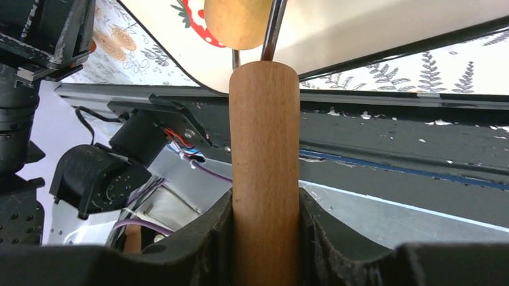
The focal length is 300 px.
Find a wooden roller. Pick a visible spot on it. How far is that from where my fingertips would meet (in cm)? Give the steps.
Where the fingertips would meet: pixel (267, 192), depth ~ 14.9 cm
Wooden roller: pixel (263, 86), depth ~ 11.7 cm
Ahead = object depth - fingertip depth = 11.7 - 14.9 = -3.2 cm
Right of the fingertips ~ -0.1 cm
Down from the fingertips ~ -4.6 cm
Distance = sqrt(ahead**2 + right**2 + down**2) = sqrt((-3.2)**2 + (-0.1)**2 + (-4.6)**2) = 5.6 cm
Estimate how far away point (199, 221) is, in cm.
9.9
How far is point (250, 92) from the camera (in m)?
0.12
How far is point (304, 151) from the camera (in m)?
0.30
